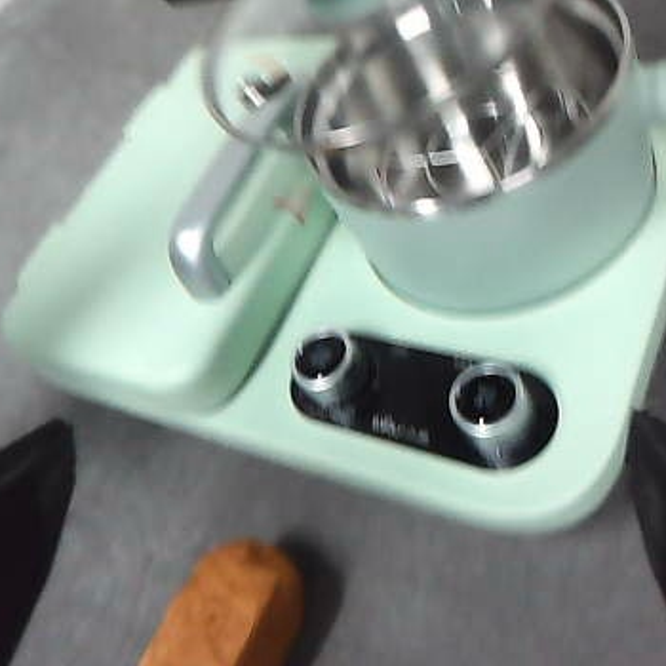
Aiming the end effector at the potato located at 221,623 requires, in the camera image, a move down.
